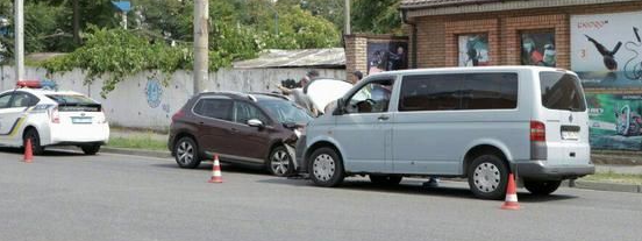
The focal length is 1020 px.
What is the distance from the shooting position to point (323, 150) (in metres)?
15.1

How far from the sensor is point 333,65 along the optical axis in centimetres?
2578

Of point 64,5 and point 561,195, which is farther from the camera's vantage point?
point 64,5

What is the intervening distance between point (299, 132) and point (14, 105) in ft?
25.4

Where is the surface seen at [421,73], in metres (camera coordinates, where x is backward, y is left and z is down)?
(-14.06, -1.38, -0.64)

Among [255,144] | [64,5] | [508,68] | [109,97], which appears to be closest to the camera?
[508,68]

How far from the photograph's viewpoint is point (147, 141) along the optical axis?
77.8 ft

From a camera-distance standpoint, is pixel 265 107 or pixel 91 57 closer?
pixel 265 107

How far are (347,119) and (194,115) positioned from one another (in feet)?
14.6

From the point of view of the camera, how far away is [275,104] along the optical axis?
17757 millimetres

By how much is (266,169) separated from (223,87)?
1023 cm

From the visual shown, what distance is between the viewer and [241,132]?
1752 cm

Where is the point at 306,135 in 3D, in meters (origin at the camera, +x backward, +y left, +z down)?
(-15.47, 0.22, 0.23)

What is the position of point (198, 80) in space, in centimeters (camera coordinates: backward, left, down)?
(-2175, 262, -84)

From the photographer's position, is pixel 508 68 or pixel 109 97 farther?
pixel 109 97

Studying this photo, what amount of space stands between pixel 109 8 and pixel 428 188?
4095 centimetres

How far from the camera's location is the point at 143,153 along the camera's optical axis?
21814 mm

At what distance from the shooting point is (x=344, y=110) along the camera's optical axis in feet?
49.1

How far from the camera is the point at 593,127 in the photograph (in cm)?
2002

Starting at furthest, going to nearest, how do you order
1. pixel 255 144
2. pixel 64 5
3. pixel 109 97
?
pixel 64 5, pixel 109 97, pixel 255 144

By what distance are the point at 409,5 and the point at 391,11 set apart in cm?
2241

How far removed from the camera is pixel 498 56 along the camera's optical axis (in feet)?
69.9

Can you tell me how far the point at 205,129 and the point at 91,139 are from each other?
3.89 meters
